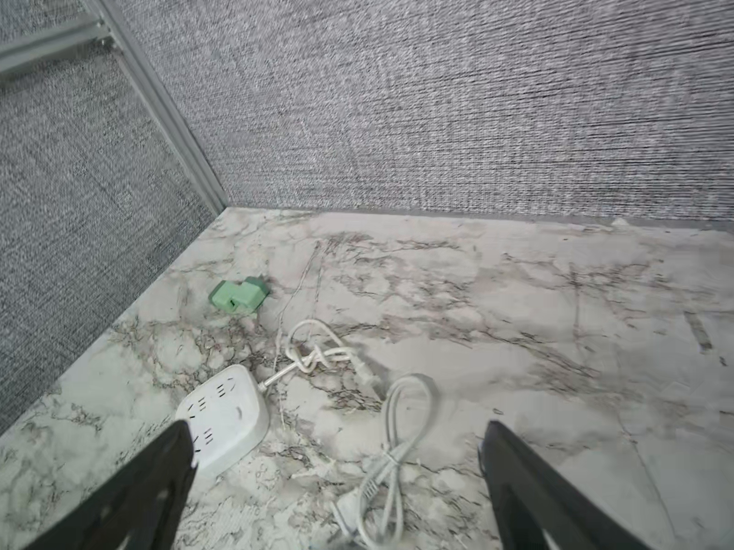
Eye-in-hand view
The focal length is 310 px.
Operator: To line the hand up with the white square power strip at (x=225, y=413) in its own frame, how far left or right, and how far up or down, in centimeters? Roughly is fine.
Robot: left by 14, down by 22
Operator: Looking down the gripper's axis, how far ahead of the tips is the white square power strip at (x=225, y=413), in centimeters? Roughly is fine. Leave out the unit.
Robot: 19
